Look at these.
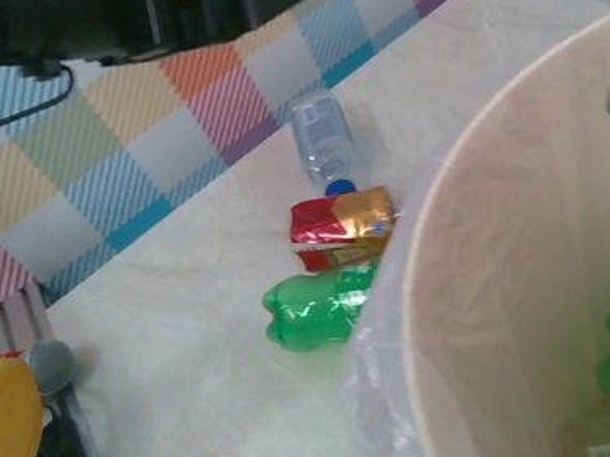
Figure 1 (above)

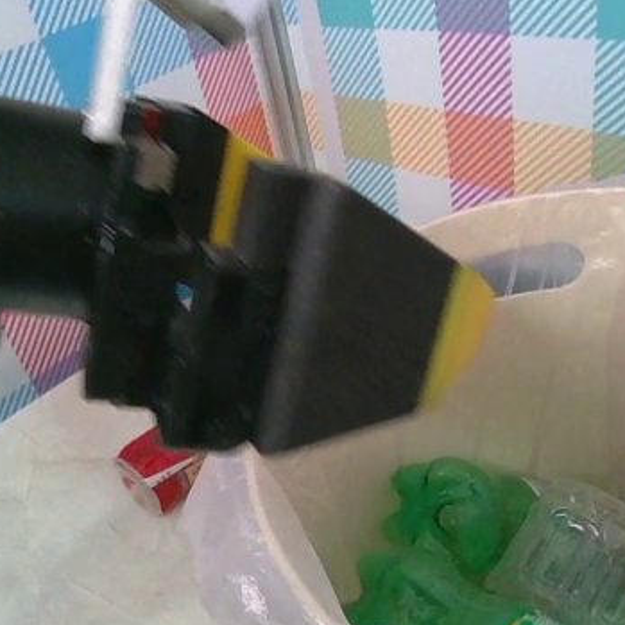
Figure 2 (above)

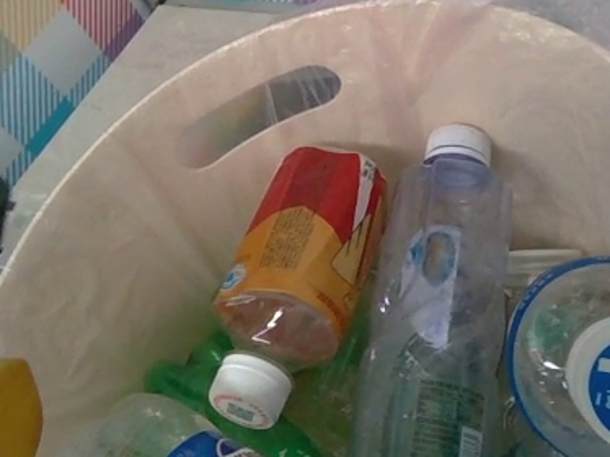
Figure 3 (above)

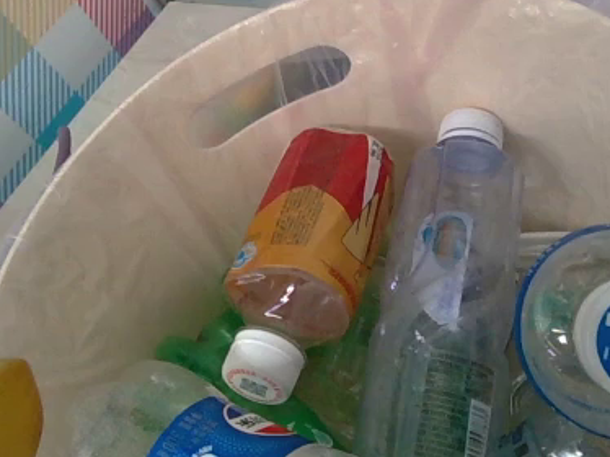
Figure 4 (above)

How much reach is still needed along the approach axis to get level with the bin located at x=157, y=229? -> 193 mm
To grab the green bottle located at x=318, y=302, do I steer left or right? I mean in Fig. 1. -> left
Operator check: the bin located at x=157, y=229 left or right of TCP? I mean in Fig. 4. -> left
